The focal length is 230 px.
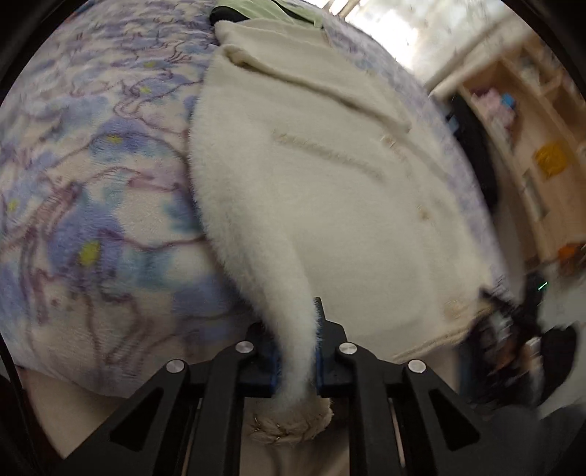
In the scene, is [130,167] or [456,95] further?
[456,95]

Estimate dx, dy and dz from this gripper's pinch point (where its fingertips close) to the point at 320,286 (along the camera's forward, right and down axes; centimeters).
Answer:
(1.9, 2.0, -1.0)

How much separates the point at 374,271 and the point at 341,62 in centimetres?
42.7

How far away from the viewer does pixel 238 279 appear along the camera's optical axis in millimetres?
111

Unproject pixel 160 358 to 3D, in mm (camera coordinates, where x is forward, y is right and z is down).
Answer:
(96, -71, 59)

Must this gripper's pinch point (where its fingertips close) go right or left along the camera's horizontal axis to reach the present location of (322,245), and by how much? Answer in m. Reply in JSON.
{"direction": "right", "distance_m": 0.022}

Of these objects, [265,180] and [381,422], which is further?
[265,180]

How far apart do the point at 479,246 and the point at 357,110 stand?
0.51 m

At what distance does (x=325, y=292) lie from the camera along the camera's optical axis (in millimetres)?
150

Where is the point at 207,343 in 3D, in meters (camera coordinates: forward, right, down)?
(0.112, -0.047, 0.053)

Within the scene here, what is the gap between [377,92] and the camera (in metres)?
0.38

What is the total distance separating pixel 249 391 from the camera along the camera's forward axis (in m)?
0.07

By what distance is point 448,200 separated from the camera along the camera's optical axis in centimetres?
41.5

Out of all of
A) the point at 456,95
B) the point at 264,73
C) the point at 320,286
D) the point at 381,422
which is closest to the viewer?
the point at 381,422

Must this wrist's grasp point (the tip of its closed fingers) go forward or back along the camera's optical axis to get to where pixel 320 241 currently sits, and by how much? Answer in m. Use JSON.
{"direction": "forward", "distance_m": 0.030}

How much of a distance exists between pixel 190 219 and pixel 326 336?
10.2cm

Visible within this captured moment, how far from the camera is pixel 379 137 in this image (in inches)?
12.33

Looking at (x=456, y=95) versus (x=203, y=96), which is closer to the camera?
(x=203, y=96)

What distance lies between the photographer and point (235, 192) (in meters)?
0.13

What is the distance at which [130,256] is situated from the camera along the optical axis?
0.10 m

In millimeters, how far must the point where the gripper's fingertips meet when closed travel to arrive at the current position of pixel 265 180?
87

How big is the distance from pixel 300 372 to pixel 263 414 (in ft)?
0.09

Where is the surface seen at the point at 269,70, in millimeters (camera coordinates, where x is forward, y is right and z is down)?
(229, -30, -236)

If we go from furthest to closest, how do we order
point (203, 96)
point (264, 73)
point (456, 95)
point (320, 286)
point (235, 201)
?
point (456, 95), point (264, 73), point (203, 96), point (320, 286), point (235, 201)

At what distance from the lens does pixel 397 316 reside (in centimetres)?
17.9

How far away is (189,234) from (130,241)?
37 millimetres

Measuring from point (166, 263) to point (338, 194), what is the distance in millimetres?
149
